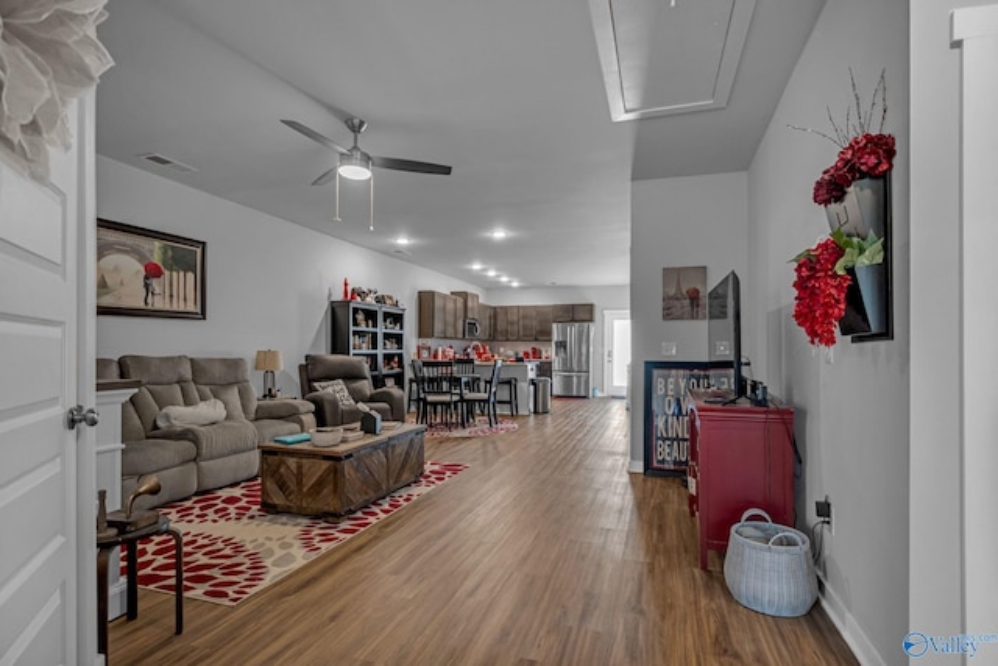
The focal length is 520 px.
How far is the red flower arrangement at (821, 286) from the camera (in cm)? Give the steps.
Endpoints: (828, 236), (825, 348)
Real span ≈ 37.5 cm
Span in pixels = √((828 − 825)² + (348 − 236)²) = 112 px
Depth = focal length × real span / span in pixels = 520 × 37.5 / 112 = 174.1 cm
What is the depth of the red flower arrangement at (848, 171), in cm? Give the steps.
Endpoints: (812, 191), (896, 142)
Real span ≈ 31.6 cm
Span in pixels = √((896 − 812)² + (191 − 142)²) = 97 px
Depth = focal length × real span / span in pixels = 520 × 31.6 / 97 = 169.4 cm
